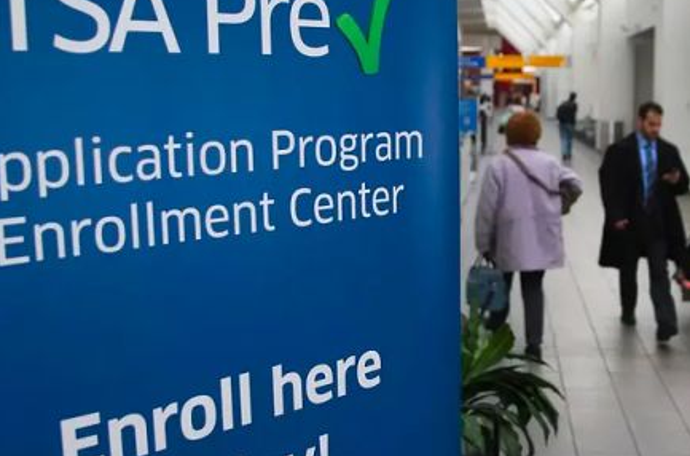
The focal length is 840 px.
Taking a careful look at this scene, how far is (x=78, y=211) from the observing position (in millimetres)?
1118

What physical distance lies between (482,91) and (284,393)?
19656 millimetres

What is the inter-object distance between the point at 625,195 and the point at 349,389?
4857 mm

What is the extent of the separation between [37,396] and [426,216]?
691 mm

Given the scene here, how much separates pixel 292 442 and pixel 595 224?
35.9 feet

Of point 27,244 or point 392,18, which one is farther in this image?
point 392,18

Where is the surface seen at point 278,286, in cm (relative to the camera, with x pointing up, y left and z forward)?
(-9, 10, 132)

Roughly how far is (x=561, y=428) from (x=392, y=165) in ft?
11.3

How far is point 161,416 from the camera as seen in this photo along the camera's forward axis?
124 cm

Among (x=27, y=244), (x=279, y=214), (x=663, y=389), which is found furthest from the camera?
(x=663, y=389)

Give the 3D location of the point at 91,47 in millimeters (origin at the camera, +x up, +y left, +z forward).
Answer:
(232, 324, 1099)

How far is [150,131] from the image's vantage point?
116 centimetres

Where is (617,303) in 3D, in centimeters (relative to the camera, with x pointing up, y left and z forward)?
(-66, -238, 719)

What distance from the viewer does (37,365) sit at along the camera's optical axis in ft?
3.66

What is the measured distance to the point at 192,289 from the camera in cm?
123

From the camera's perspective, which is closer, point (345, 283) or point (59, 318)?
point (59, 318)

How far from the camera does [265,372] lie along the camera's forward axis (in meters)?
1.33

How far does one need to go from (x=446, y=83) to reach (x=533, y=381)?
6.27ft

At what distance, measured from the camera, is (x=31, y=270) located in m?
1.09

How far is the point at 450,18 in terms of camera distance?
4.76 ft

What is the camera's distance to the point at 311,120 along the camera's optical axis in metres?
1.31

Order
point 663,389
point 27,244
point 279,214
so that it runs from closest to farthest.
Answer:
1. point 27,244
2. point 279,214
3. point 663,389

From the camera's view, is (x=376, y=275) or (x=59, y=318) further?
(x=376, y=275)
